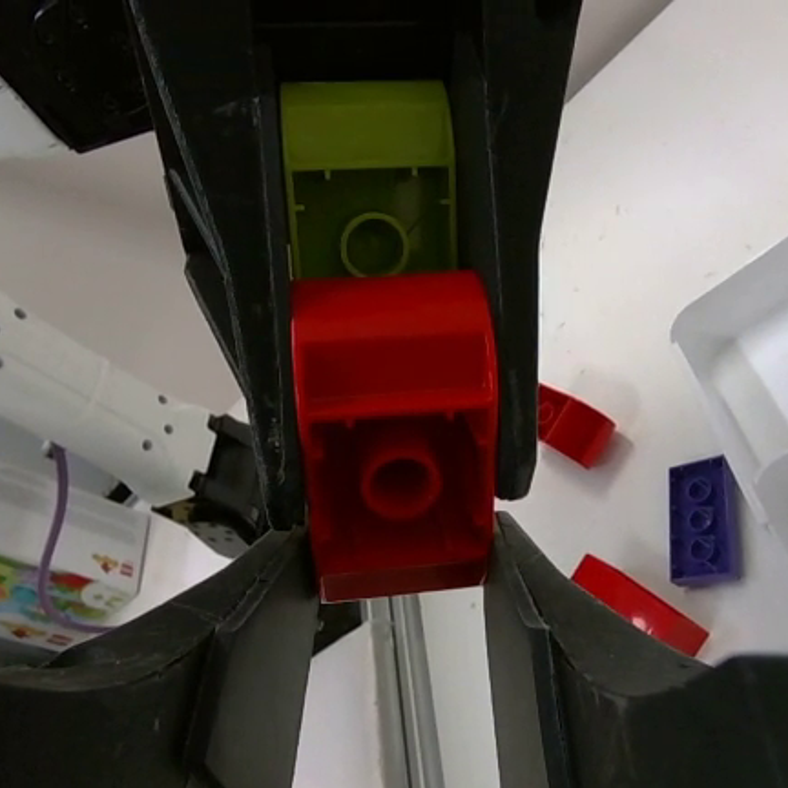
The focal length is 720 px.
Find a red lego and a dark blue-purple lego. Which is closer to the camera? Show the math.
Red lego: pixel (391, 351), depth ≈ 11.4 cm
Dark blue-purple lego: pixel (703, 491), depth ≈ 36.5 cm
Depths: 11.4 < 36.5
Closer: red lego
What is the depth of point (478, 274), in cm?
12.6
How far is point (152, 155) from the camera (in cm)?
64.7
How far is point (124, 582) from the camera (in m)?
0.855
